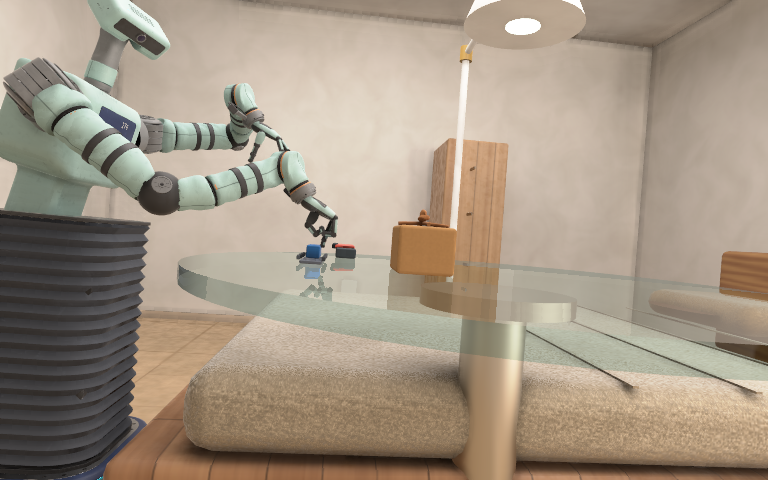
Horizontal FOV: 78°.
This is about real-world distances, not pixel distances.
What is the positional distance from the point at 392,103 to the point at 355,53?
52.7 centimetres

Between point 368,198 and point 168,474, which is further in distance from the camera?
point 368,198

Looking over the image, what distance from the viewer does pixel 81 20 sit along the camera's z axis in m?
3.331

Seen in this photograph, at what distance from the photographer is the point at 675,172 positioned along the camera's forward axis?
388.6 cm

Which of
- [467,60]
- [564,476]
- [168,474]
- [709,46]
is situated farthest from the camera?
[709,46]

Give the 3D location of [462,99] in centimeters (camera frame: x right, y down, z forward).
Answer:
(44.2, -79.0, 267.0)

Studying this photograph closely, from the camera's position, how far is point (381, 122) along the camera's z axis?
4.101 metres

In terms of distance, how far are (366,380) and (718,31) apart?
398.3cm

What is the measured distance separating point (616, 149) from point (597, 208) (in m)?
0.562

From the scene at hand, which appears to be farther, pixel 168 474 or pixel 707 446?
pixel 707 446

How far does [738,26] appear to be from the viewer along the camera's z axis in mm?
3351

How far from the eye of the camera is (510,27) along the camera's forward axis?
1.954m

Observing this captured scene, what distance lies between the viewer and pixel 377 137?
4.100 m

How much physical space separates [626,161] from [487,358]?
3910 millimetres

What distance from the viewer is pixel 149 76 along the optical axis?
392.7cm

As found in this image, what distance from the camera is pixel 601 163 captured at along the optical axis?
427.9 cm

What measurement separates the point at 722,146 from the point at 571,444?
3266 millimetres

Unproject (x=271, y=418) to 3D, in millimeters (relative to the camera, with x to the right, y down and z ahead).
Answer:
(-247, 391, 1041)

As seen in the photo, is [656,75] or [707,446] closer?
[707,446]

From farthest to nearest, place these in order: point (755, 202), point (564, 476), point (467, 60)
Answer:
point (755, 202) → point (467, 60) → point (564, 476)

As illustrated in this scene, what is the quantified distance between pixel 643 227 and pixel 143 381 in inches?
160.51

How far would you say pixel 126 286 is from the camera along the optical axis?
121.2 cm

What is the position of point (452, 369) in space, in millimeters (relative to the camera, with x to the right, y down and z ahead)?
(172, 325, 1192)
